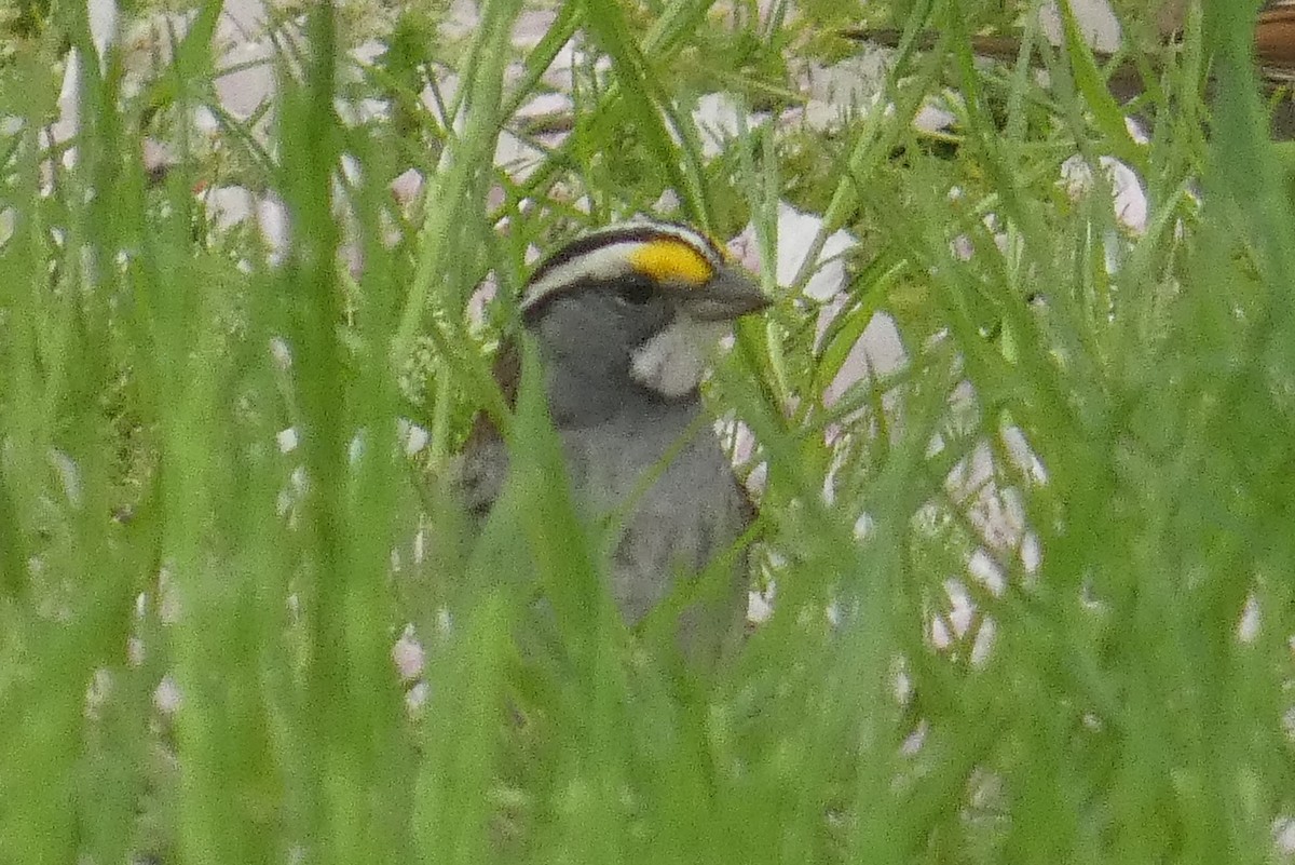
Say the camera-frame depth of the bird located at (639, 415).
~40.7 cm
